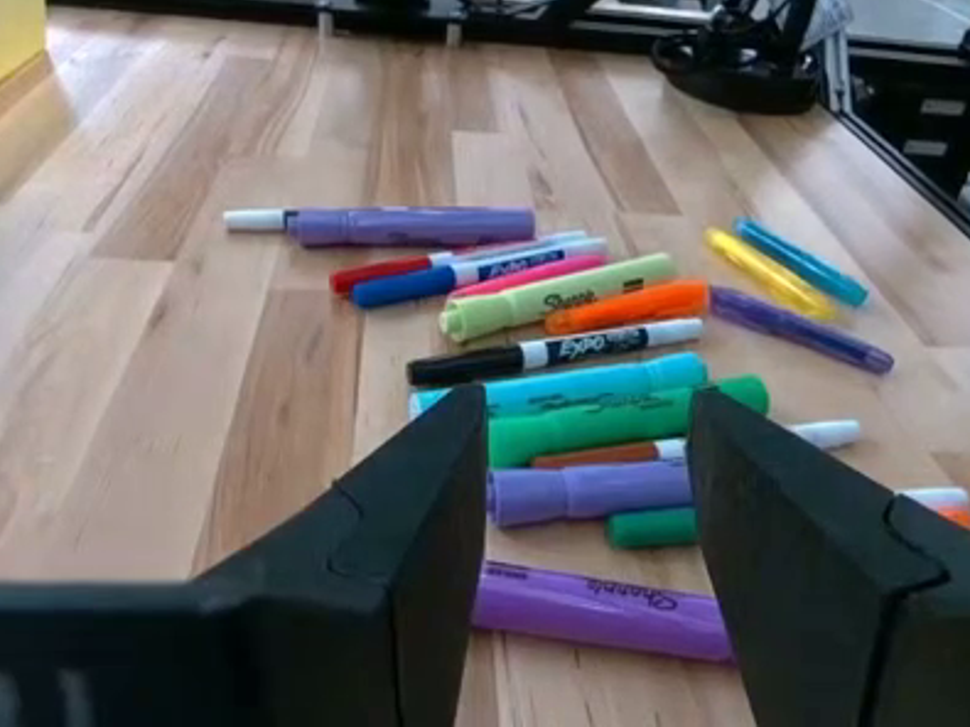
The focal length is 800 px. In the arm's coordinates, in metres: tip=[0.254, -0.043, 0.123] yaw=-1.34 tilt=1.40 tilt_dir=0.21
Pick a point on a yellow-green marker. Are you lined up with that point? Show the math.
Yellow-green marker: at (485, 313)
Going straight down, the gripper lands: below the image
Gap right in the image ≈ -0.018 m
Gap up in the image ≈ 0.213 m
Image right, in the arm's axes = (cos(yaw), sin(yaw)) = (cos(-1.34), sin(-1.34)) = (0.229, -0.973)
Image up, in the arm's axes = (-sin(yaw), cos(yaw)) = (0.973, 0.229)
Move = gap right × image right + gap up × image up = -0.018 × (0.229, -0.973) + 0.213 × (0.973, 0.229) = (0.203, 0.066) m
New position = tip + move = (0.254, -0.043) + (0.203, 0.066) = (0.457, 0.023) m
Distance to move = √(0.203² + 0.066²) = 0.213 m
Lined up (within 0.02 m)? 0.213 ≥ 0.02, so no
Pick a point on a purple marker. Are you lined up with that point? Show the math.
Purple marker: at (320, 227)
Going straight down, the gripper lands: below the image
Gap right in the image ≈ -0.103 m
Gap up in the image ≈ 0.273 m
Image right, in the arm's axes = (cos(yaw), sin(yaw)) = (cos(-1.34), sin(-1.34)) = (0.229, -0.973)
Image up, in the arm's axes = (-sin(yaw), cos(yaw)) = (0.973, 0.229)
Move = gap right × image right + gap up × image up = -0.103 × (0.229, -0.973) + 0.273 × (0.973, 0.229) = (0.242, 0.163) m
New position = tip + move = (0.254, -0.043) + (0.242, 0.163) = (0.496, 0.120) m
Distance to move = √(0.242² + 0.163²) = 0.292 m
Lined up (within 0.02 m)? 0.292 ≥ 0.02, so no
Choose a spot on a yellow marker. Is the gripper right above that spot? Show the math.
Yellow marker: at (784, 286)
Going straight down, the gripper lands: below the image
Gap right in the image ≈ 0.132 m
Gap up in the image ≈ 0.269 m
Image right, in the arm's axes = (cos(yaw), sin(yaw)) = (cos(-1.34), sin(-1.34)) = (0.229, -0.973)
Image up, in the arm's axes = (-sin(yaw), cos(yaw)) = (0.973, 0.229)
Move = gap right × image right + gap up × image up = 0.132 × (0.229, -0.973) + 0.269 × (0.973, 0.229) = (0.292, -0.067) m
New position = tip + move = (0.254, -0.043) + (0.292, -0.067) = (0.546, -0.110) m
Distance to move = √(0.292² + (-0.067)²) = 0.300 m
Lined up (within 0.02 m)? 0.300 ≥ 0.02, so no
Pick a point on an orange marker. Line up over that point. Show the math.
Orange marker: at (676, 298)
Going straight down, the gripper lands: below the image
Gap right in the image ≈ 0.073 m
Gap up in the image ≈ 0.245 m
Image right, in the arm's axes = (cos(yaw), sin(yaw)) = (cos(-1.34), sin(-1.34)) = (0.229, -0.973)
Image up, in the arm's axes = (-sin(yaw), cos(yaw)) = (0.973, 0.229)
Move = gap right × image right + gap up × image up = 0.073 × (0.229, -0.973) + 0.245 × (0.973, 0.229) = (0.255, -0.015) m
New position = tip + move = (0.254, -0.043) + (0.255, -0.015) = (0.509, -0.058) m
Distance to move = √(0.255² + (-0.015)²) = 0.255 m
Lined up before the move (within 0.02 m)? 0.255 ≥ 0.02, so no
